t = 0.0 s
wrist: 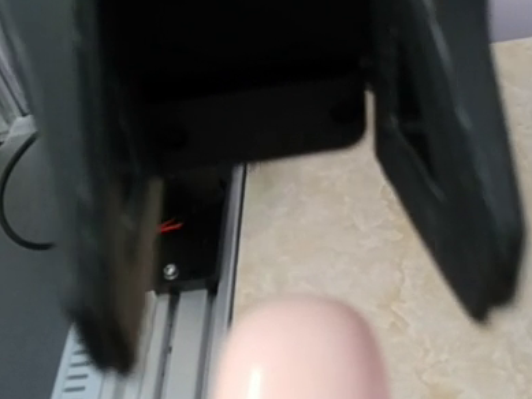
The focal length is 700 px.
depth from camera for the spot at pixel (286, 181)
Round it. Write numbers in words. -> Sixty centimetres
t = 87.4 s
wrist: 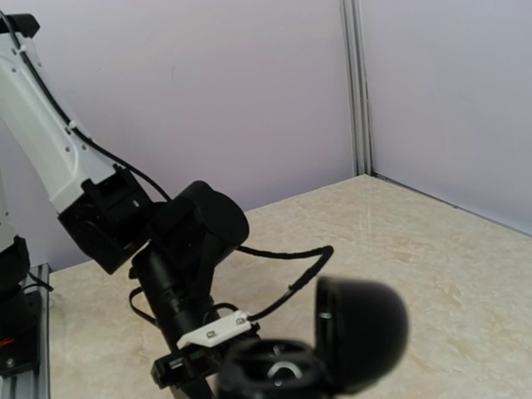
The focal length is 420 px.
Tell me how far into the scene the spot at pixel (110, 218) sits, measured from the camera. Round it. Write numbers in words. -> Thirty-seven centimetres
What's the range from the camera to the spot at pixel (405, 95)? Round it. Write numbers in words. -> Eighty-four centimetres
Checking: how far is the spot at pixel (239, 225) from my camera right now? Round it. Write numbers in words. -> Thirty-eight centimetres
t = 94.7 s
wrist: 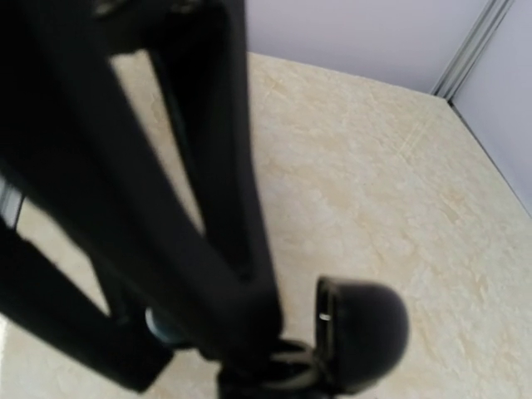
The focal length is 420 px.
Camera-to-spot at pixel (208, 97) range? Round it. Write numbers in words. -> Eight centimetres
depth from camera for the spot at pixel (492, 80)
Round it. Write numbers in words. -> Seventy-six centimetres
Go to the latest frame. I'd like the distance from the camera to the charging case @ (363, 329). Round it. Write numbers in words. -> Seven centimetres
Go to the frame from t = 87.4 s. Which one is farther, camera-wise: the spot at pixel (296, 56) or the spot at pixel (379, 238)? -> The spot at pixel (296, 56)
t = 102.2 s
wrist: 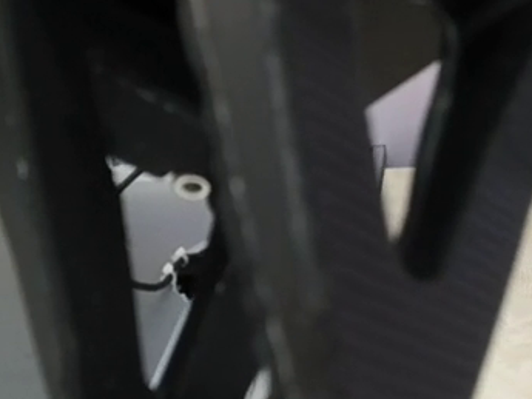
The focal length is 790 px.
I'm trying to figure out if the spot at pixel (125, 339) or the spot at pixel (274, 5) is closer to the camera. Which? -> The spot at pixel (274, 5)
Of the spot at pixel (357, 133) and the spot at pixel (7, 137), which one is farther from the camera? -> The spot at pixel (7, 137)
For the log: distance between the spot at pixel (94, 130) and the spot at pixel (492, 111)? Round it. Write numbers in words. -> Five centimetres
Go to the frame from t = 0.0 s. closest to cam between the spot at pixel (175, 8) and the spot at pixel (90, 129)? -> The spot at pixel (90, 129)
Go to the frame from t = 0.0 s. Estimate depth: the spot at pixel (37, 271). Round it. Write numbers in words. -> Fifty-nine centimetres
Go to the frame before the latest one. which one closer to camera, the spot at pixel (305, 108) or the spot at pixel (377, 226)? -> The spot at pixel (377, 226)
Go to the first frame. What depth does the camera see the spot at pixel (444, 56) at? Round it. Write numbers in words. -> Nine centimetres
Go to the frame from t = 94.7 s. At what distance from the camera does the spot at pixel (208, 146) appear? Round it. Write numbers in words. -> Eight centimetres
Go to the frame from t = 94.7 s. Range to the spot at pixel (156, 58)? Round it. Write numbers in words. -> Eight centimetres
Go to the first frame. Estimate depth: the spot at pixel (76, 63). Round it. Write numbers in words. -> Nine centimetres
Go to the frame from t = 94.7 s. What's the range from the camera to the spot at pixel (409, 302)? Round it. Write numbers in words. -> Forty-two centimetres
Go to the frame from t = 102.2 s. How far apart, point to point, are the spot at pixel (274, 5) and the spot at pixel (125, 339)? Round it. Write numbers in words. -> Five centimetres
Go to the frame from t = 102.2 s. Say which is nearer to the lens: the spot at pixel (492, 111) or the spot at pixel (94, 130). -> The spot at pixel (492, 111)
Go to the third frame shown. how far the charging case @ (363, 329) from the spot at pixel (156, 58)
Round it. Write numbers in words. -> Six centimetres
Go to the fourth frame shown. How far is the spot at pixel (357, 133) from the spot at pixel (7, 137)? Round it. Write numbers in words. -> Five centimetres
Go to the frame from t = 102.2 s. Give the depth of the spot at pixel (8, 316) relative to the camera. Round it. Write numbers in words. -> Sixty centimetres
